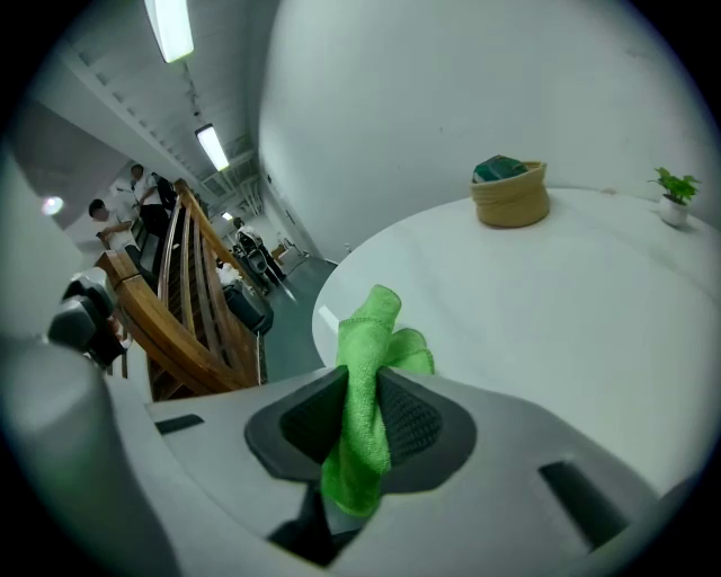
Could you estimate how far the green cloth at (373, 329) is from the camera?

11.8 cm from the camera.

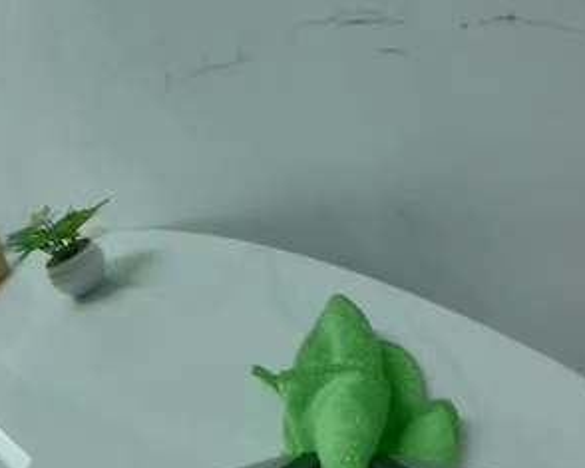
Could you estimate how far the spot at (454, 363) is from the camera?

14.2 cm from the camera.

